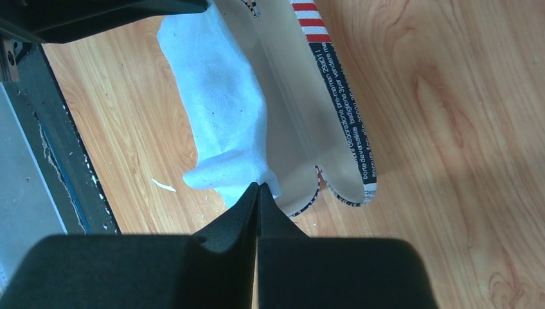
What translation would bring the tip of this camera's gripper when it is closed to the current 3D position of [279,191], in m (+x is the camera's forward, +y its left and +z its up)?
(0.005, -0.011, -0.002)

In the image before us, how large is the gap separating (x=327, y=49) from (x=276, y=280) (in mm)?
124

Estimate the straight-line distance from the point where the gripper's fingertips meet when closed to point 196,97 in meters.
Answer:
0.07

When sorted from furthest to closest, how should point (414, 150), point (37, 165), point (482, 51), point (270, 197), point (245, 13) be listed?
point (37, 165)
point (245, 13)
point (414, 150)
point (482, 51)
point (270, 197)

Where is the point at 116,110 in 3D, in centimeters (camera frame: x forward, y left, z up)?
(29.5, 16.5, 4.5)

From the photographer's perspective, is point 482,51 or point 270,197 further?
point 482,51

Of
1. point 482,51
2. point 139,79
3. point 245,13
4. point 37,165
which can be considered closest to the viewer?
point 482,51

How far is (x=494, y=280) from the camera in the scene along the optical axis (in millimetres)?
165

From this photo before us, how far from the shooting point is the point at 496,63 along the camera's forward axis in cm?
14.2

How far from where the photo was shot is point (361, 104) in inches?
7.01

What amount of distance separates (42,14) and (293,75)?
137 millimetres

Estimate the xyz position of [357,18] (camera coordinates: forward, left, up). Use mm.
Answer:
(168, -53, 82)

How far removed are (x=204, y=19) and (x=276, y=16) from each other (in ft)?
0.20

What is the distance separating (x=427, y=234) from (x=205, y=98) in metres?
0.16

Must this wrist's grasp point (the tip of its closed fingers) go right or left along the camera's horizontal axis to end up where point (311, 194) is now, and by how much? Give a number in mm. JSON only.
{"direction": "right", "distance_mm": 35}

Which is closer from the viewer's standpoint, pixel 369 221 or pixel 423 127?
pixel 423 127

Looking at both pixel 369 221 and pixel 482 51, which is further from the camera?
pixel 369 221

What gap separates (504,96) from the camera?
144mm

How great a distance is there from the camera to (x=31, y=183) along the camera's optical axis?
1.395 feet

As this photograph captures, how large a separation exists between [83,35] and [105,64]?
17.8cm

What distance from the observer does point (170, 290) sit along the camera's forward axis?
0.03 m

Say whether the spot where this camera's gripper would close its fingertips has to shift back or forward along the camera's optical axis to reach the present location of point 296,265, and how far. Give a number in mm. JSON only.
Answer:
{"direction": "back", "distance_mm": 118}

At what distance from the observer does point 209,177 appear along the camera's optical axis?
148mm

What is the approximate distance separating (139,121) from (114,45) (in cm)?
7.9

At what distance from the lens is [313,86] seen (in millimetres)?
189

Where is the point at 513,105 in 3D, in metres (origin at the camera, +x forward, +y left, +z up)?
(0.143, -0.127, 0.024)

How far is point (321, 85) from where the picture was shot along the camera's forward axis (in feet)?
0.61
